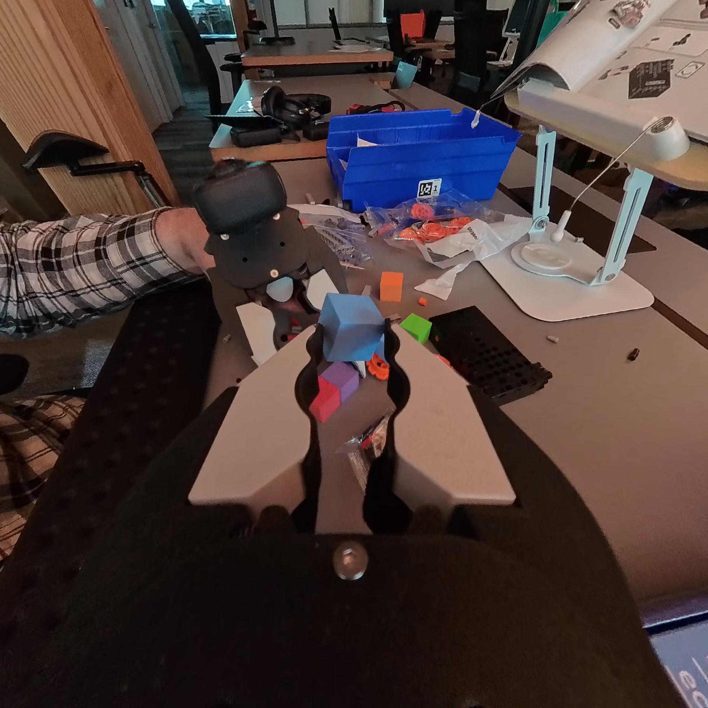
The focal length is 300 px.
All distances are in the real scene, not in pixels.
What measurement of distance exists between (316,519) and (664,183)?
8.356ft

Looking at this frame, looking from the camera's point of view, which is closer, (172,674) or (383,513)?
(172,674)

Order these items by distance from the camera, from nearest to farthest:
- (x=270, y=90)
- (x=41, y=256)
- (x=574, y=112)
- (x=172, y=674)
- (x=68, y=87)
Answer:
(x=172, y=674), (x=574, y=112), (x=41, y=256), (x=68, y=87), (x=270, y=90)

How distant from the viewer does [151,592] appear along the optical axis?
45 mm

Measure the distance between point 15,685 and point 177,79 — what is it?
686.4cm

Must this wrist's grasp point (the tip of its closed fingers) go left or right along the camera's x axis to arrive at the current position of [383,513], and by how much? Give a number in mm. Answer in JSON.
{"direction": "right", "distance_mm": 20}

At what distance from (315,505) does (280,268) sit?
17.9 cm

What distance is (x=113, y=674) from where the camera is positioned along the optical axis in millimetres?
38

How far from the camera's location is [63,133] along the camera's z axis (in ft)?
1.715

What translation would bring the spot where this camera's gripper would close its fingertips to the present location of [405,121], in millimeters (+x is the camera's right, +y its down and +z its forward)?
(102, -455, 447)

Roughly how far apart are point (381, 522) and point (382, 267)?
316 millimetres

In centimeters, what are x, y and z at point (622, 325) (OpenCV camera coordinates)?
(29.9, -3.2, 33.1)

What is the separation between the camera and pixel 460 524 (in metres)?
0.064

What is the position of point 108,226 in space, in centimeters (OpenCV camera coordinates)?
(-25.9, -13.4, 31.4)

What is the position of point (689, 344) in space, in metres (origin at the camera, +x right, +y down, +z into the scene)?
(0.351, -0.009, 0.310)

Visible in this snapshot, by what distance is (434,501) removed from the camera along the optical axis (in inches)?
2.60

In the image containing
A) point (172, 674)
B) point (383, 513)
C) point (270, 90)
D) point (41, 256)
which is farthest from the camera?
point (270, 90)

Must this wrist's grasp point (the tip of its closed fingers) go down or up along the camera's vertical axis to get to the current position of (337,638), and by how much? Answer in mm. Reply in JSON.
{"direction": "down", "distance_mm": 54}

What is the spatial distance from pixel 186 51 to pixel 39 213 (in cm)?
446.6

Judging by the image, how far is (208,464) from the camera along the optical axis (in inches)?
2.70

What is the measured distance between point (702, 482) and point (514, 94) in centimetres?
45.1

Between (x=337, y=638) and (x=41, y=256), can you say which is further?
(x=41, y=256)

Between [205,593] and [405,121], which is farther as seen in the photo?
[405,121]

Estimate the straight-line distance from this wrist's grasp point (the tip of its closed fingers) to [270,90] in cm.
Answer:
90.8

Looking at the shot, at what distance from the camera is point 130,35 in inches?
133.56

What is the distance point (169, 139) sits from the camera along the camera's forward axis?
3.484m

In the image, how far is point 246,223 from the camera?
15.2 cm
